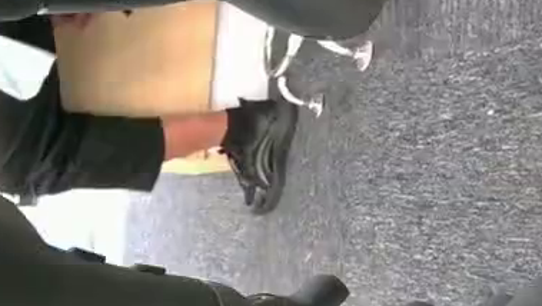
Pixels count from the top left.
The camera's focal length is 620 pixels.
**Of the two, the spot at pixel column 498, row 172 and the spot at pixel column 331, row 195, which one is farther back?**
the spot at pixel column 331, row 195

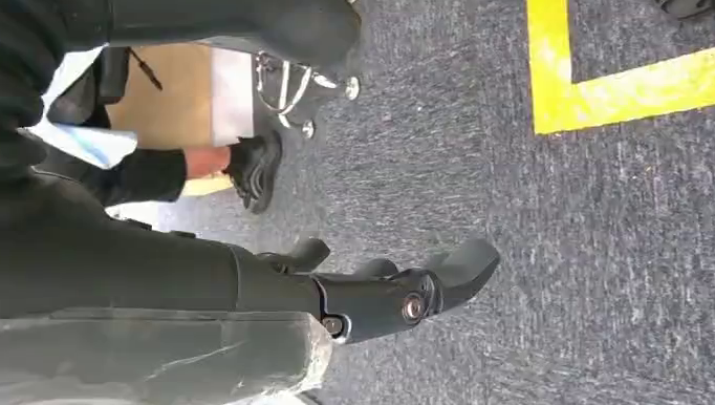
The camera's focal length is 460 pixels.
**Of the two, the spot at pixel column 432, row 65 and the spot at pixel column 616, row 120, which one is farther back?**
the spot at pixel column 432, row 65

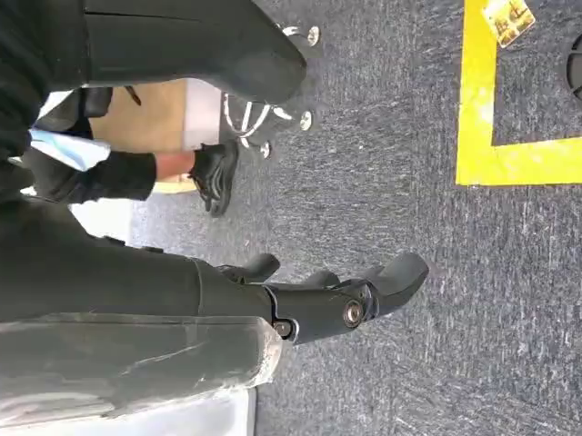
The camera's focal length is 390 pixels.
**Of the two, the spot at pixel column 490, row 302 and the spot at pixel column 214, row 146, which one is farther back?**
the spot at pixel column 214, row 146

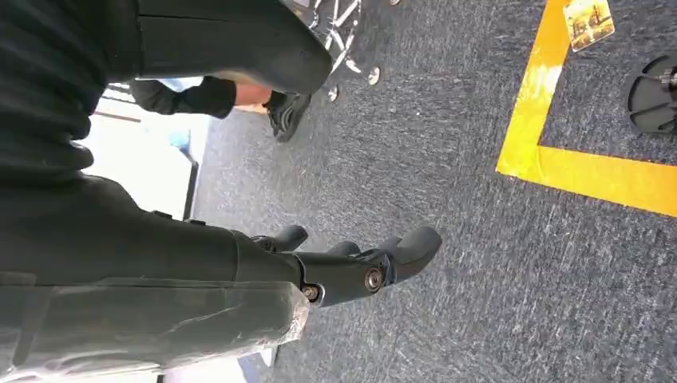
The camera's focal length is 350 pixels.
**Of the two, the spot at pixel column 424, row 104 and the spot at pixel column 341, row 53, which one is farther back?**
the spot at pixel column 341, row 53

